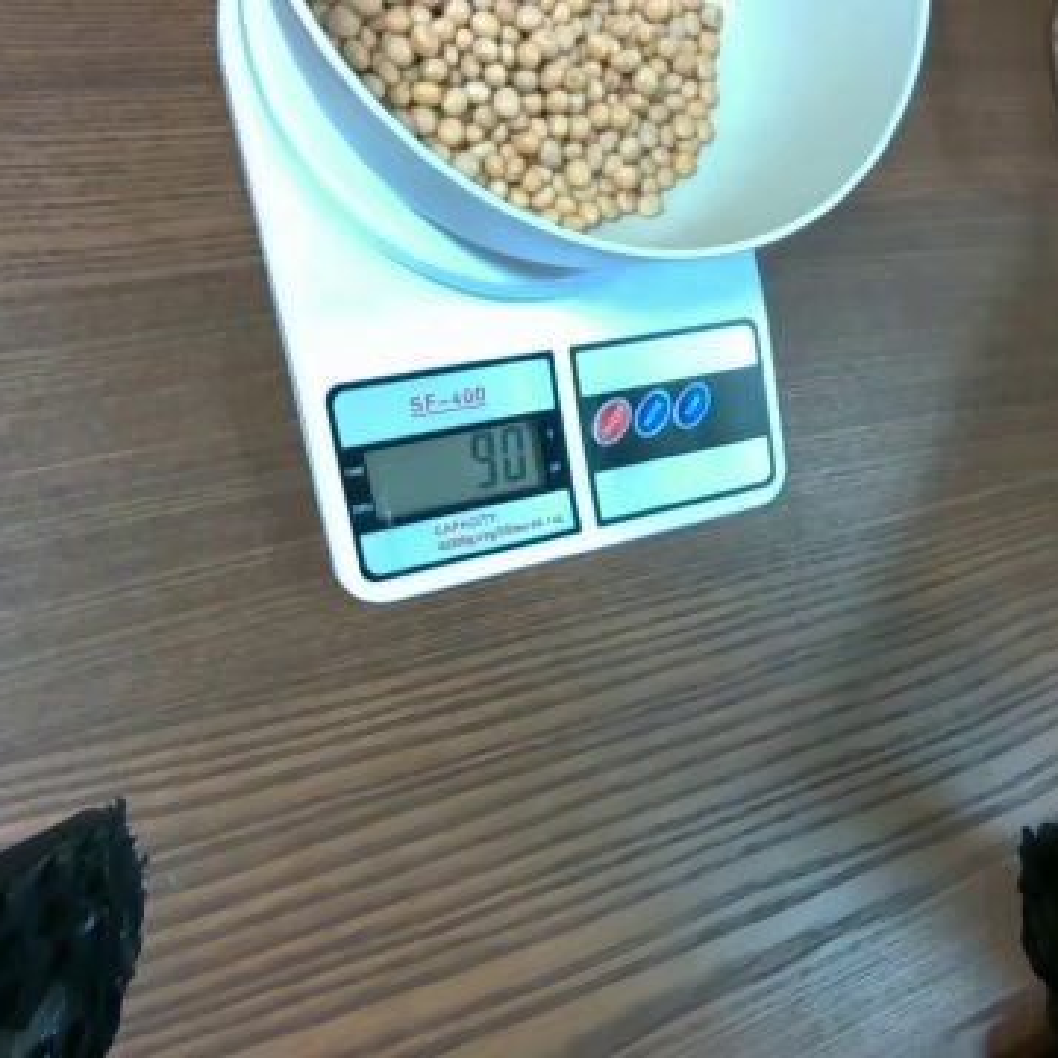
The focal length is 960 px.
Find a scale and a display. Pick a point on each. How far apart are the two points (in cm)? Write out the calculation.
Scale: pixel (539, 401), depth ≈ 28.2 cm
Display: pixel (468, 468), depth ≈ 27.5 cm
Difference across the image ≈ 2.8 cm
Depth difference = 28.2 - 27.5 = 0.7 cm
Total distance = sqrt(difference across the image^2 + depth difference^2) = sqrt(2.8^2 + 0.7^2) = 2.9 cm
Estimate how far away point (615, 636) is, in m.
0.31
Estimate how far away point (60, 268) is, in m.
0.25
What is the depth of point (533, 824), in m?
0.30
